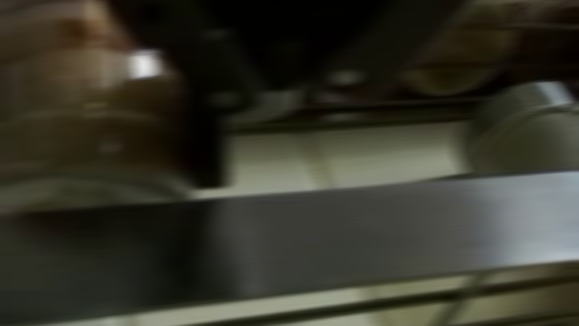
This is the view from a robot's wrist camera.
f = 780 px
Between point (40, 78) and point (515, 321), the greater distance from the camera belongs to point (515, 321).
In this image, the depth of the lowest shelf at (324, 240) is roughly 172 millimetres.
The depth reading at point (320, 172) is 297 millimetres.
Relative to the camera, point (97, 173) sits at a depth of 150 millimetres.
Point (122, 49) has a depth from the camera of 158 millimetres.
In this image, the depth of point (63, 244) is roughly 155 millimetres.
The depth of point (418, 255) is 175 millimetres.
